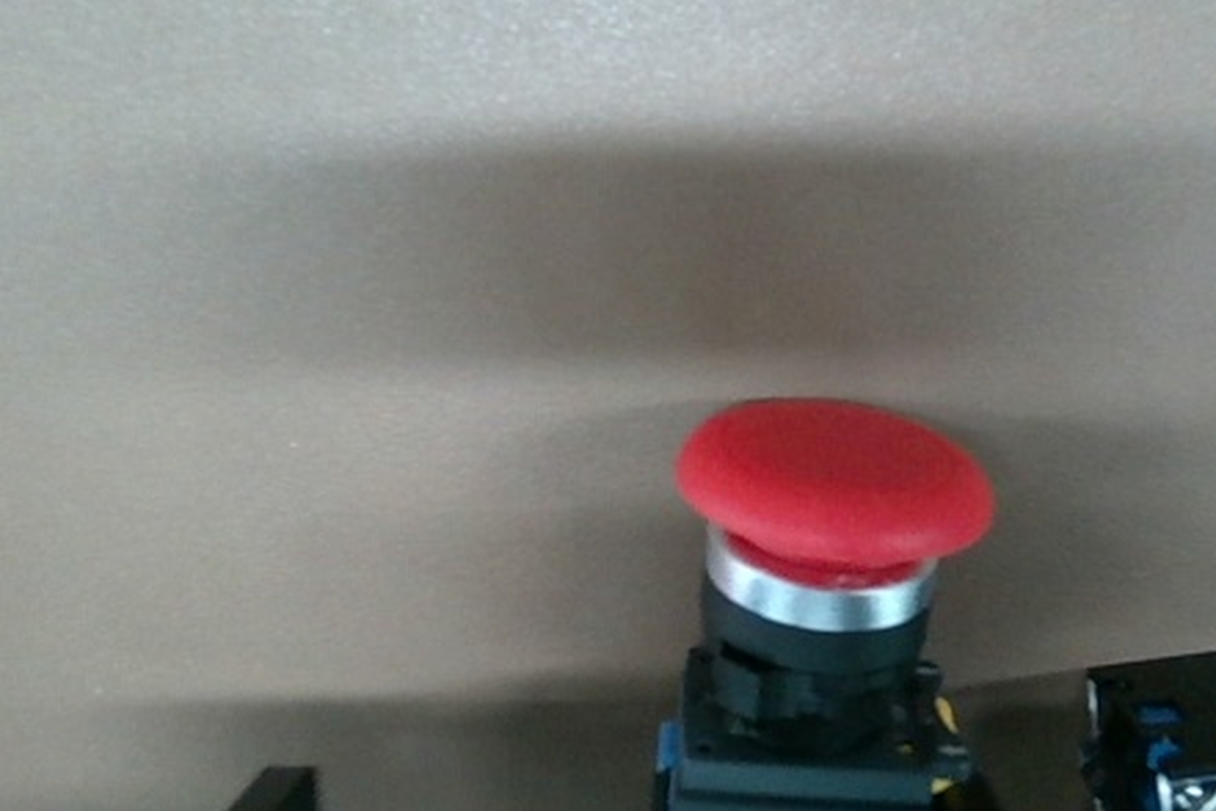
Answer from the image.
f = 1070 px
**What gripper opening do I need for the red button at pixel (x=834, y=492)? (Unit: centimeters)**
3.7 cm

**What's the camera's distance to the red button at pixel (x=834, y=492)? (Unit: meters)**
0.123 m

